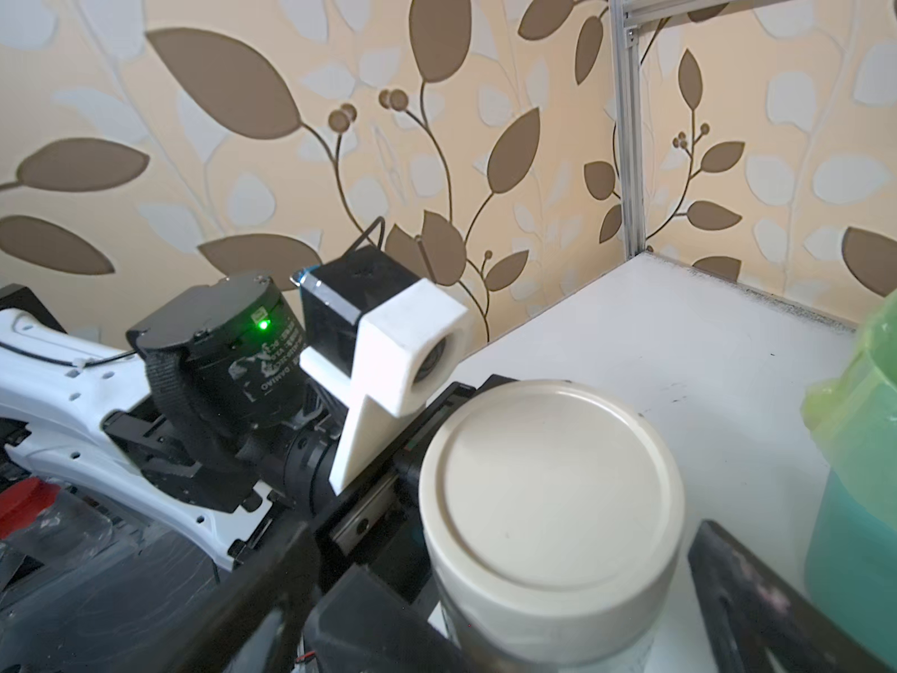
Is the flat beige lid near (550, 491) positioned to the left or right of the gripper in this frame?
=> Right
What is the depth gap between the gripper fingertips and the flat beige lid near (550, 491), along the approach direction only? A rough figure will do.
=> 2 cm
